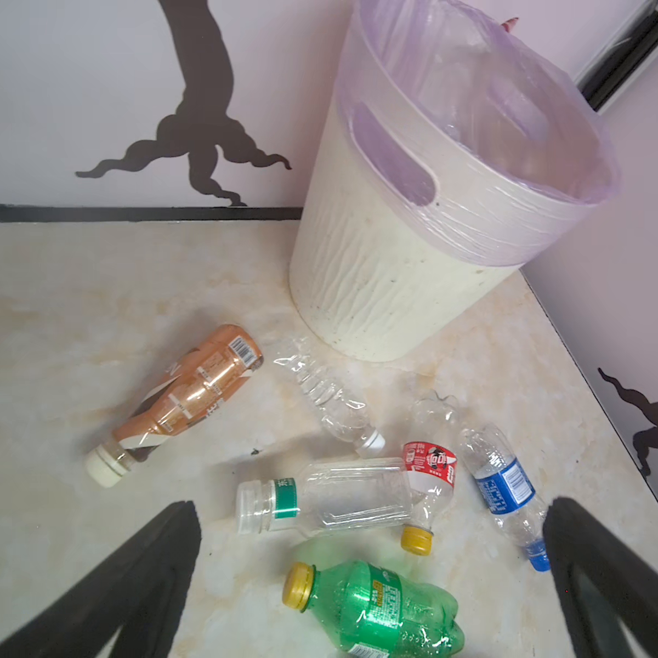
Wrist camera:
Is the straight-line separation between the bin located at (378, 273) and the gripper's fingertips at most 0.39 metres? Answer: Yes
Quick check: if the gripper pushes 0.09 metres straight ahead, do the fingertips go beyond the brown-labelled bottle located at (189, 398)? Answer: No
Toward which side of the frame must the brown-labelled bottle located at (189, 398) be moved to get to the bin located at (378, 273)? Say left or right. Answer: Right
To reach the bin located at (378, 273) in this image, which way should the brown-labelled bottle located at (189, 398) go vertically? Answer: Up
